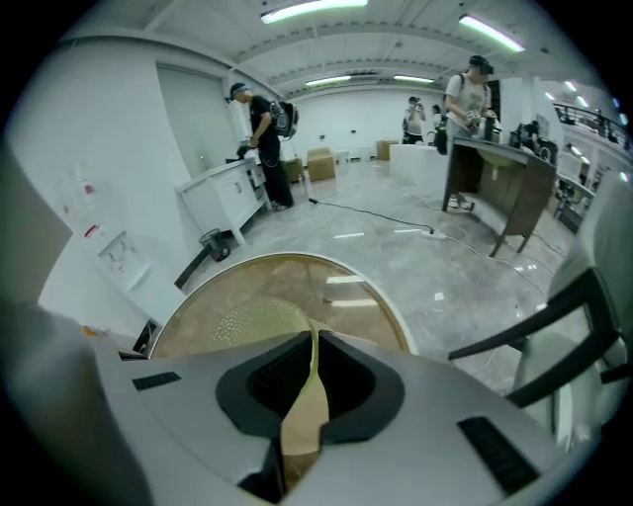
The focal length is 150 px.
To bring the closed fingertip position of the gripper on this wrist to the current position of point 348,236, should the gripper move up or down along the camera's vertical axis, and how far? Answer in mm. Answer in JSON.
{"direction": "up", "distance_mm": 239}

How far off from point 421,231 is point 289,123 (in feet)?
5.800

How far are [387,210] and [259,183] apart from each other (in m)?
1.598

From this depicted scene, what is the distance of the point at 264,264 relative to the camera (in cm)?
45.3

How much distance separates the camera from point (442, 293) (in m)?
0.675

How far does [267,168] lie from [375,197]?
4.836ft

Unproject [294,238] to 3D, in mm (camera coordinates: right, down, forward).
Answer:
(-199, -188, 1397)

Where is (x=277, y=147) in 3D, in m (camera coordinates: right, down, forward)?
(-0.462, -1.357, 1.560)

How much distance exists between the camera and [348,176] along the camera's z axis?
9.851ft

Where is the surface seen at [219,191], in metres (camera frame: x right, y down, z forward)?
(-0.893, -0.627, 1.186)

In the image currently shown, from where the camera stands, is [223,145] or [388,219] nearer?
[388,219]

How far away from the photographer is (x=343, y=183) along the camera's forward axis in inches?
102.62

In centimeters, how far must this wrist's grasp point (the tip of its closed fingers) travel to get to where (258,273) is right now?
38.7

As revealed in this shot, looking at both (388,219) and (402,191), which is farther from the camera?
(402,191)

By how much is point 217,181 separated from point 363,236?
1411mm

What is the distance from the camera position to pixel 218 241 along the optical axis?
4.420 feet

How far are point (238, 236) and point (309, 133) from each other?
5280mm

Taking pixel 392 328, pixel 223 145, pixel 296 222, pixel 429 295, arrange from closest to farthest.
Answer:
pixel 392 328, pixel 429 295, pixel 296 222, pixel 223 145

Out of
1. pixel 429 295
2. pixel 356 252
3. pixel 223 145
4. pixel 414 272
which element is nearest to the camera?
pixel 429 295

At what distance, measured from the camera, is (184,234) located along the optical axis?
4.076ft

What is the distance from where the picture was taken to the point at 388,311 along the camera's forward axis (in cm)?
25.5

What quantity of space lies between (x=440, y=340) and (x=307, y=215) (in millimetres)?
1650

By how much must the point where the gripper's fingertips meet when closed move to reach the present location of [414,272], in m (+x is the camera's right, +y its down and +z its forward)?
(0.624, 0.032, 0.722)

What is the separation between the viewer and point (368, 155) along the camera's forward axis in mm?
4712

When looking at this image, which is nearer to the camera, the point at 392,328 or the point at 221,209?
the point at 392,328

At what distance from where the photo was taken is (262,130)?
135.3 cm

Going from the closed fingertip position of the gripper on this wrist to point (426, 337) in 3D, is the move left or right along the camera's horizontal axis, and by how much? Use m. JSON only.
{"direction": "right", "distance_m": 0.513}
